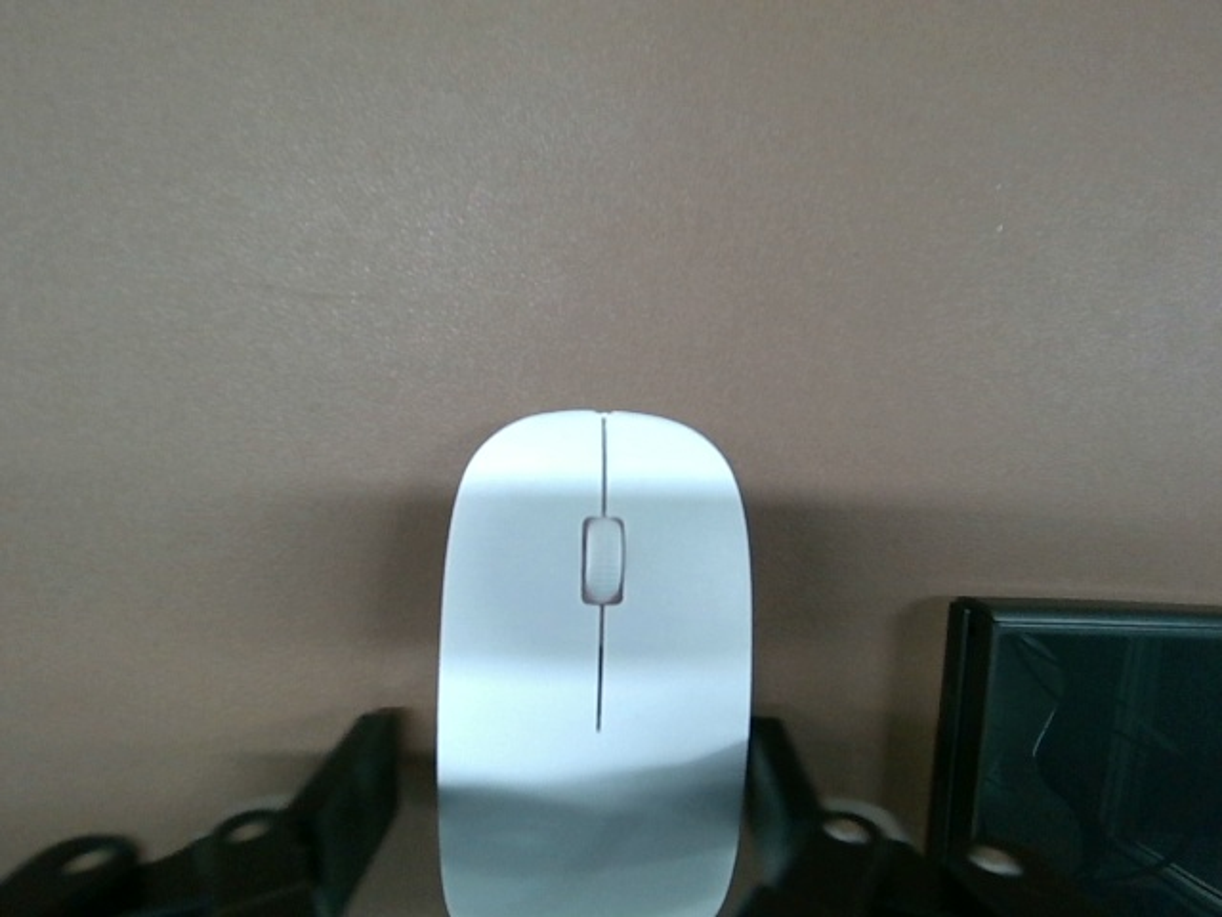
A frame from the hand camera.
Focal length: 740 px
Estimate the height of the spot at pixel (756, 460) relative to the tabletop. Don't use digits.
Zero inches.
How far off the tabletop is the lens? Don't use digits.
Six inches.
